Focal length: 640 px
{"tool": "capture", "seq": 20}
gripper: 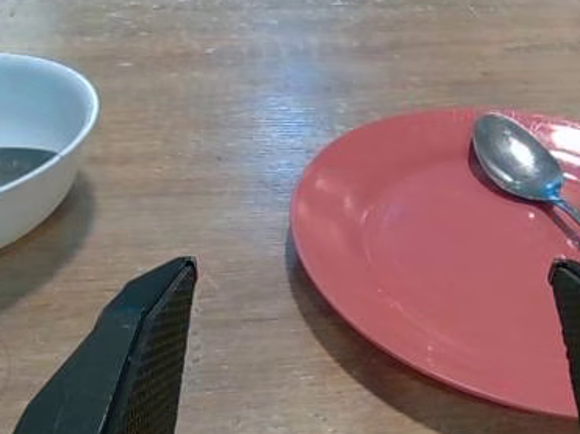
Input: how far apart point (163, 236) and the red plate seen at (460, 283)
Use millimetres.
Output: 124 millimetres
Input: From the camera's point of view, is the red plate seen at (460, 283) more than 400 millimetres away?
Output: no
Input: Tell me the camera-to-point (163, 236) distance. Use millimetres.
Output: 272 millimetres
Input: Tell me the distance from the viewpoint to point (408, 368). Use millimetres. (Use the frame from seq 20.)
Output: 216 millimetres
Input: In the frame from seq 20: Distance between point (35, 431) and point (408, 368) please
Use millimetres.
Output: 163 millimetres
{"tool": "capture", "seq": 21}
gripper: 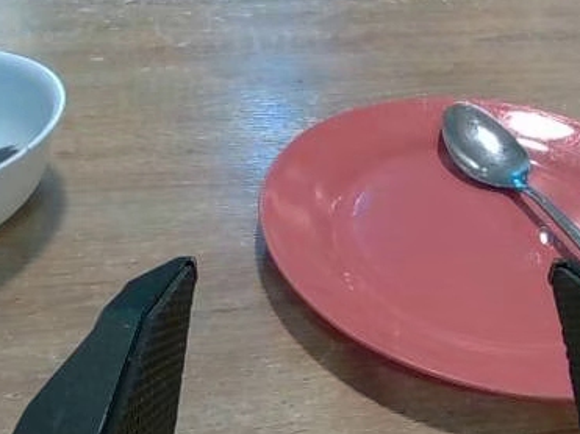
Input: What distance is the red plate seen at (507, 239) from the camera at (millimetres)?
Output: 266 millimetres
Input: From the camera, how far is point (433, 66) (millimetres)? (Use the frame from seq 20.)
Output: 442 millimetres
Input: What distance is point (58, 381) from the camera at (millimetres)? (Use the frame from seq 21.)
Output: 77 millimetres
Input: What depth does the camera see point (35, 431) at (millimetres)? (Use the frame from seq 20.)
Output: 71 millimetres
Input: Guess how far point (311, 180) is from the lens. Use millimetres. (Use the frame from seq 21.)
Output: 284 millimetres
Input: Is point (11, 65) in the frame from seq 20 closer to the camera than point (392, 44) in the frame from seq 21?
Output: yes
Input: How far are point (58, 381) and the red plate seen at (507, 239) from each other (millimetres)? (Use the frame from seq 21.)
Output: 224 millimetres
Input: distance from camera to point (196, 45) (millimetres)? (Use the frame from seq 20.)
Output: 464 millimetres
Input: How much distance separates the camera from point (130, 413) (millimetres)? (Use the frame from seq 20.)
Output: 76 millimetres
